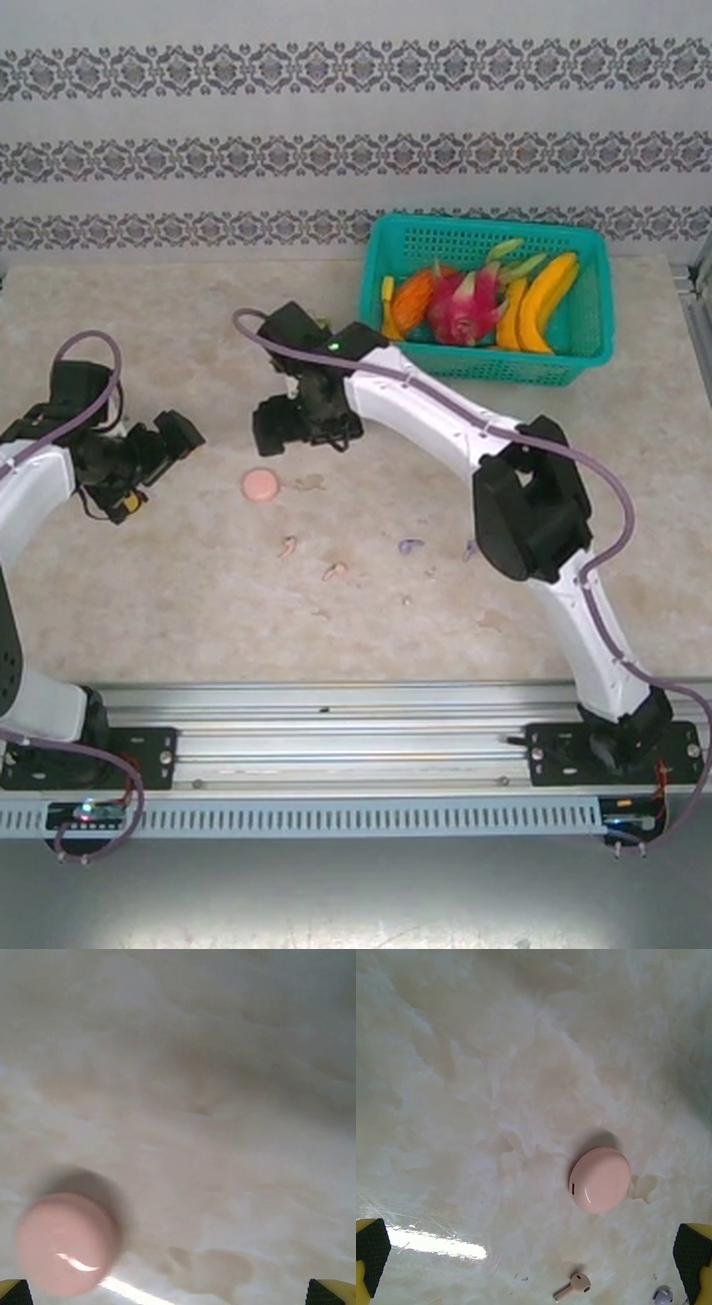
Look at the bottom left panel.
Query: Let's figure out how wide the case at 67,1244 is.
Result: The real-world width of the case at 67,1244 is close to 4.9 cm.
Query: Report the depth value at the case at 67,1244.
Result: Seen from the camera, the case at 67,1244 lies at a depth of 16.4 cm.
